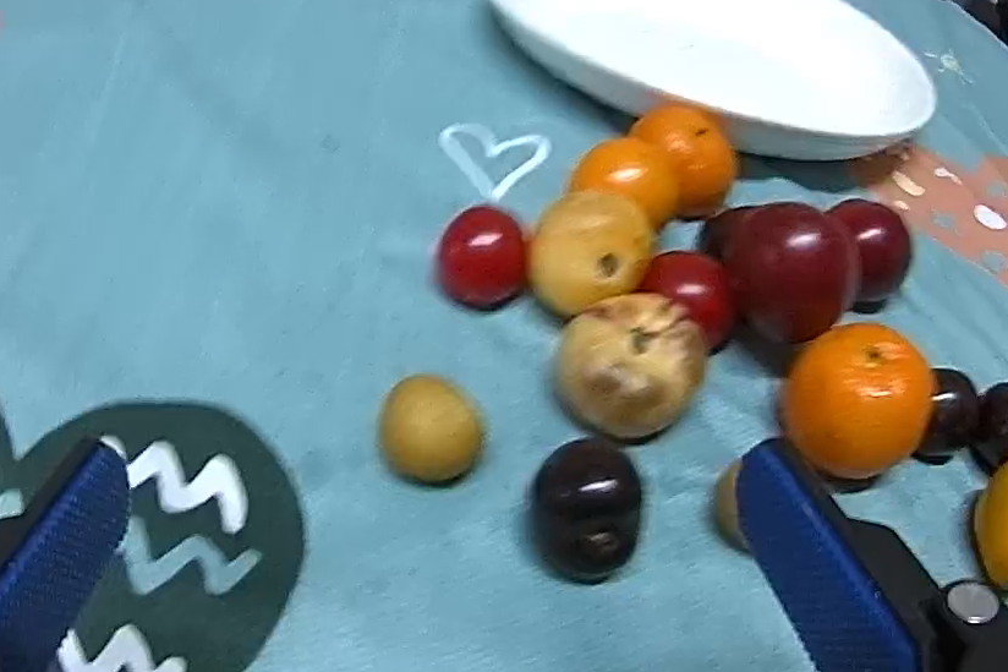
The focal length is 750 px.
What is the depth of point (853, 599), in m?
0.069
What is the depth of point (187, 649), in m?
0.137
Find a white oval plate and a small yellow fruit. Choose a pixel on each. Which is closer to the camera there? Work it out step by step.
White oval plate: at (636, 17), depth ≈ 42.5 cm
Small yellow fruit: at (432, 426), depth ≈ 17.6 cm
Depths: 17.6 < 42.5
Closer to the camera: small yellow fruit
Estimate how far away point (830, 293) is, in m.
0.194
